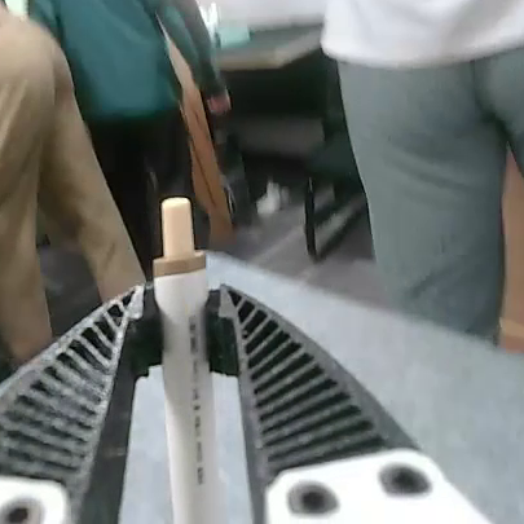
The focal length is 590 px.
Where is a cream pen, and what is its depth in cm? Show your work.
Pixel: (181, 287)
Edges: (163, 362), (207, 360)
Apparent size = √((207 − 163)² + (362 − 360)²) = 44 px
Actual size ≈ 1.0 cm
Depth = focal length × actual size ÷ apparent size = 590 × 1.0 ÷ 44 = 13.4 cm
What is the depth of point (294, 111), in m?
2.104
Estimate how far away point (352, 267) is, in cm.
178.6
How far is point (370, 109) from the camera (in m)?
0.622
